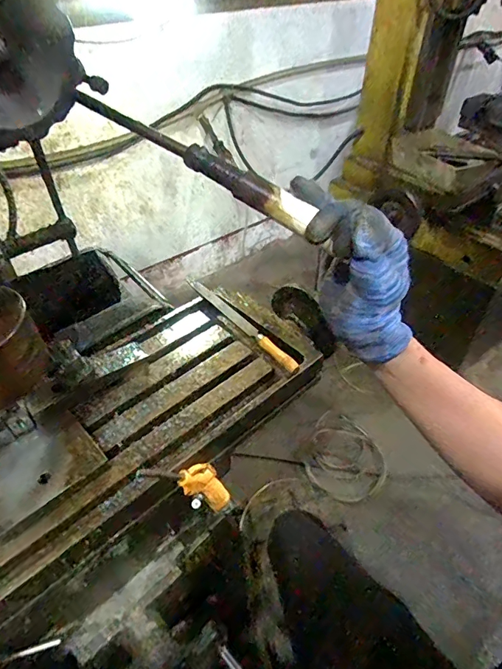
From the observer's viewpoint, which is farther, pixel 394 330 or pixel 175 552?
pixel 175 552

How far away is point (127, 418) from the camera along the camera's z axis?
1.844ft

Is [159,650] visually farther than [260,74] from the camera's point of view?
No

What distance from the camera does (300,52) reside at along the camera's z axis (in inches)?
72.73

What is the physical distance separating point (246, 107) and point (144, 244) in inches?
30.26

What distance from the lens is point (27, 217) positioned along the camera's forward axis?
1.49 meters

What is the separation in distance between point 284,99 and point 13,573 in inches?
83.55

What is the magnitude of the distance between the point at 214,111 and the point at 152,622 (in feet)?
5.56

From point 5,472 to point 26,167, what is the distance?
1.27 meters

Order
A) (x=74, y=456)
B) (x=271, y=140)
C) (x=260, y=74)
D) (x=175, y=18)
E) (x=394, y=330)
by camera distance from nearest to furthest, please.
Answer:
(x=394, y=330) → (x=74, y=456) → (x=175, y=18) → (x=260, y=74) → (x=271, y=140)

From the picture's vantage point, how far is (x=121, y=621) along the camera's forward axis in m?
0.55

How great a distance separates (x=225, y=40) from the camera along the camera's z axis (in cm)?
164.7

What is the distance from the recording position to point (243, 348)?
2.156ft

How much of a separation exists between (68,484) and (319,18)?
1951 millimetres

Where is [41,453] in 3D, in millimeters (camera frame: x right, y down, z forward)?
(-247, 141, 506)

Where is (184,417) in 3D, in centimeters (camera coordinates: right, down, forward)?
(-8.7, 10.9, 56.5)

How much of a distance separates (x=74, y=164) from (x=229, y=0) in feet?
2.77

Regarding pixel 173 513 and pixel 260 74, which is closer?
pixel 173 513

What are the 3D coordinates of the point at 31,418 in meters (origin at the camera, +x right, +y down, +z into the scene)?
(-0.268, 0.102, 0.521)

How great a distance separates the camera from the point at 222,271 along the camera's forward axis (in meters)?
2.24

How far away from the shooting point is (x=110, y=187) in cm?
165.2

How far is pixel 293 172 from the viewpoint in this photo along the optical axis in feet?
8.01

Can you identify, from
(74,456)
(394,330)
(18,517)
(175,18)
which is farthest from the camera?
(175,18)
